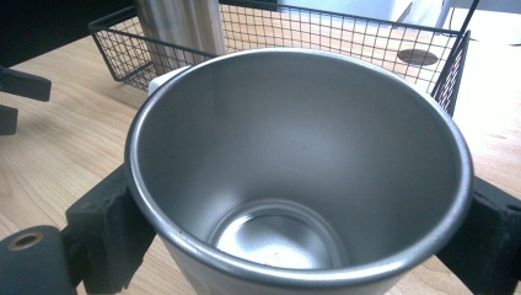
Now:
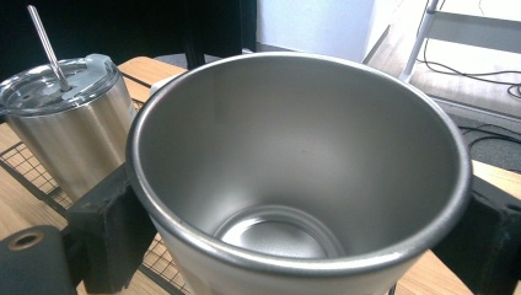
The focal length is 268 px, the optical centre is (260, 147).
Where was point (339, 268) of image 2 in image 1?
on the gripper
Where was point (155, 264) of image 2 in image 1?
hidden
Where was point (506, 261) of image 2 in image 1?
on the gripper
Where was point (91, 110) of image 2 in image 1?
out of view
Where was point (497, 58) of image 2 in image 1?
out of view
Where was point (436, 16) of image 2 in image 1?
out of view
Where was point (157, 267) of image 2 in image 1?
hidden
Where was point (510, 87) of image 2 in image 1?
out of view
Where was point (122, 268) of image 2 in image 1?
on the gripper
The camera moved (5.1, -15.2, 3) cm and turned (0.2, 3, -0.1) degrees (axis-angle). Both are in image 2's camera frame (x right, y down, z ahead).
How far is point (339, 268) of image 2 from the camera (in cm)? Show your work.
Same point in image 1: it moves with the camera, so can't triangulate
Estimated depth ≈ 4.5 cm
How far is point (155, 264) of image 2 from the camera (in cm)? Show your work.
Same point in image 1: hidden, so can't triangulate
Estimated depth ≈ 26.7 cm
